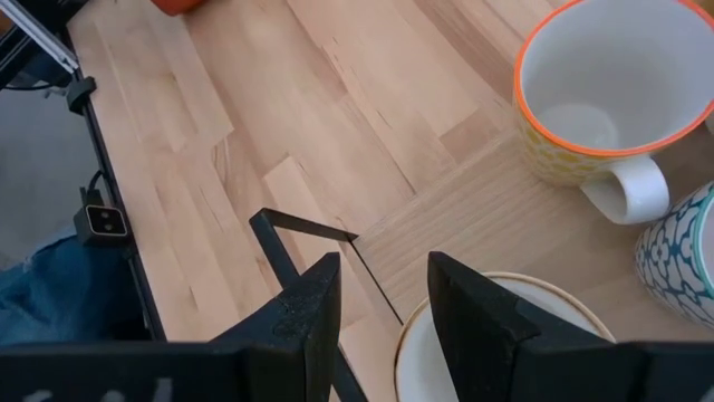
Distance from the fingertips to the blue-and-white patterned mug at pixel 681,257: 5 in.
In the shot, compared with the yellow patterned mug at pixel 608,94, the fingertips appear lower.
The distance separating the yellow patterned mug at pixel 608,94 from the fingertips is 9 in.
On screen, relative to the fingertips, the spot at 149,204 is higher.
